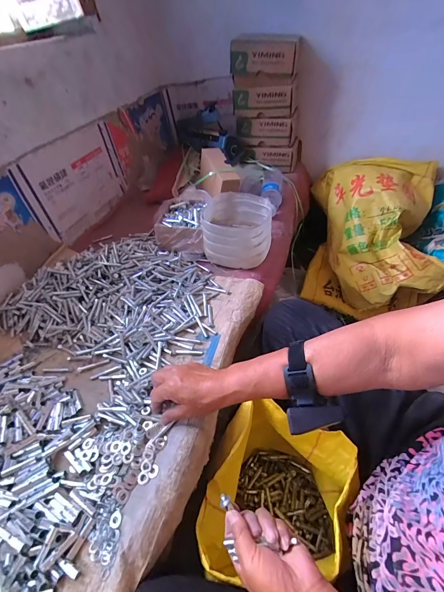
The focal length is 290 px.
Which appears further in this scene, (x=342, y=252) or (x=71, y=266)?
(x=342, y=252)

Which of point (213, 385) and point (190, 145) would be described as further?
point (190, 145)

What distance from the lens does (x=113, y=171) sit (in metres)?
0.893

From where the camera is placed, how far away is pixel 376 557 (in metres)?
0.322

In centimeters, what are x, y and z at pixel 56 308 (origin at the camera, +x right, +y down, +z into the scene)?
(-34.5, 2.5, 60.8)

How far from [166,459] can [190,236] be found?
461 mm

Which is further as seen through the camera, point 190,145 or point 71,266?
point 190,145

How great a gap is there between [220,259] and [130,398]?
351 millimetres

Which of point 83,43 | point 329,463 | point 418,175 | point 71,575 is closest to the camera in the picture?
point 71,575

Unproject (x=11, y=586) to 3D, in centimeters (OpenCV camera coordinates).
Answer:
(-23.6, 32.6, 32.6)

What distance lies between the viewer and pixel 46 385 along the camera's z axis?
1.661 ft

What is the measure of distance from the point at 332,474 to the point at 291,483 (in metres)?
0.195

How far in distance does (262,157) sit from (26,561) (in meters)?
1.058

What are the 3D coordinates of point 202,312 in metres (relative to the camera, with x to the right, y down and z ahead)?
(-0.041, 0.035, 0.605)

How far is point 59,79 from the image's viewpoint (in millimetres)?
684

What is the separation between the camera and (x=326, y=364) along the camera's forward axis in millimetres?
351

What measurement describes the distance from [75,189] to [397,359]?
2.701ft

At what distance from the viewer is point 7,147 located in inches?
24.15

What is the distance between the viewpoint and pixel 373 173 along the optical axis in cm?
88.5

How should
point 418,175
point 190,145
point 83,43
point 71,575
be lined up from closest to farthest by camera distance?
point 71,575 < point 83,43 < point 418,175 < point 190,145

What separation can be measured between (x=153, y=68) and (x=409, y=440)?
4.321ft

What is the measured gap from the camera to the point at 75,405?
47.9cm

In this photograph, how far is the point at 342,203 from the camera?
3.093ft
